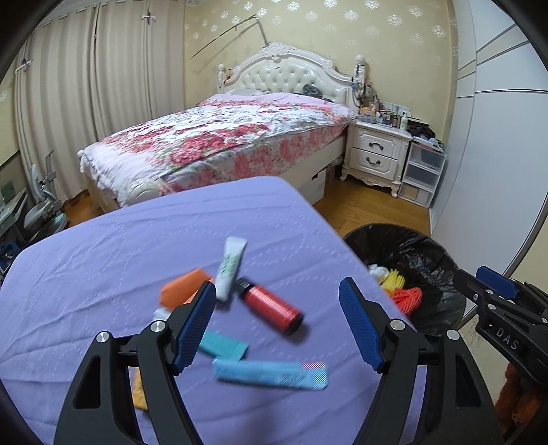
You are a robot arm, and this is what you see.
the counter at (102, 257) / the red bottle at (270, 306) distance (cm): 26
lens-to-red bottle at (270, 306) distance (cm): 17
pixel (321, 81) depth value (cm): 166
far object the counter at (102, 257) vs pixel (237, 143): pixel (237, 143)
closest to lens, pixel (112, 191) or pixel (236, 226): pixel (236, 226)
